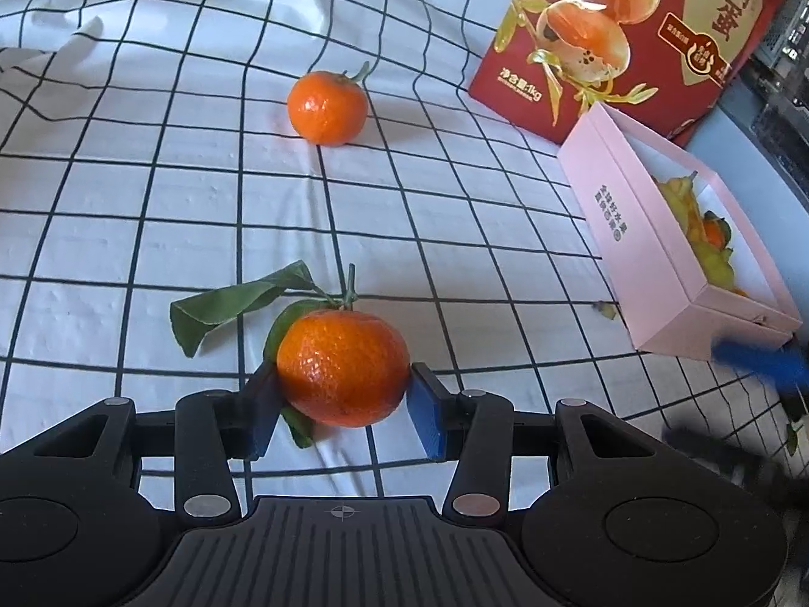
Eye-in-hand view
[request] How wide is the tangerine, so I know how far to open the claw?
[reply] It measures about 4.0 cm.
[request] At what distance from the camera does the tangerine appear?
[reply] Somewhere near 12.6 cm.
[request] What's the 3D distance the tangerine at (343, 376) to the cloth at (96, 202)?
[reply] Around 15.2 cm, point to point.
